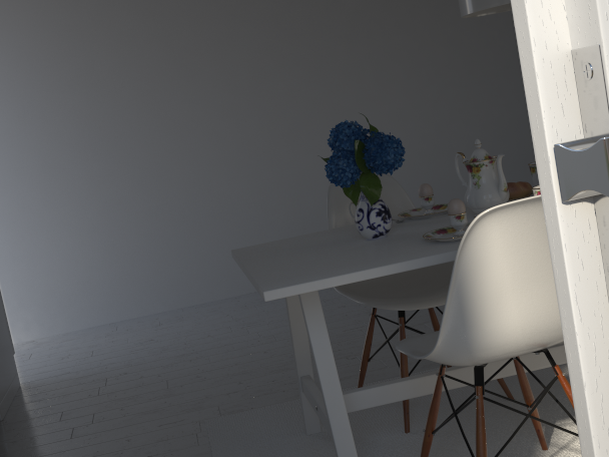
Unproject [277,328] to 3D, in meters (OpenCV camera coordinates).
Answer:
(-0.14, 0.51, 4.57)

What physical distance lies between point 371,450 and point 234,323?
216 centimetres

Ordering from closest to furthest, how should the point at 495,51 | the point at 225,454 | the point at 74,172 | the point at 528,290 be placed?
the point at 528,290 → the point at 225,454 → the point at 74,172 → the point at 495,51

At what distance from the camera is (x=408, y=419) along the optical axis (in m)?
2.87

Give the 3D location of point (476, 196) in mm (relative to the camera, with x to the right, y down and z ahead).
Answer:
(500, -92, 2645)

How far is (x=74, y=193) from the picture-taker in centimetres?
534

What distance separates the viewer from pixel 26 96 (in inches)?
206

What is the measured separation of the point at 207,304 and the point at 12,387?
1598mm

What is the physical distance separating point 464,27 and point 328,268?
3736mm

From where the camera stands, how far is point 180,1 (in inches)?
210

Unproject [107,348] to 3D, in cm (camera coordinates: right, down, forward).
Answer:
(-108, 66, 481)

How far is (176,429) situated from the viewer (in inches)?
130

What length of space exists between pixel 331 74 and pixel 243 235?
114 centimetres

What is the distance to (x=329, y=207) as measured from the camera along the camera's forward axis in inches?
125

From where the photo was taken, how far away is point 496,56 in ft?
18.8

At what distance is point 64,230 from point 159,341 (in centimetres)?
109

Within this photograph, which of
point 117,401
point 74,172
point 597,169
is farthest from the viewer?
point 74,172

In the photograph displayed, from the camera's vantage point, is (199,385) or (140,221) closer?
(199,385)

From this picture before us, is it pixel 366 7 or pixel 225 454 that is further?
pixel 366 7

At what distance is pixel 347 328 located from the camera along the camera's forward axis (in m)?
4.32

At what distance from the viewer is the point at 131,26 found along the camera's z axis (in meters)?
5.30

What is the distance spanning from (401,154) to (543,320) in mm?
691
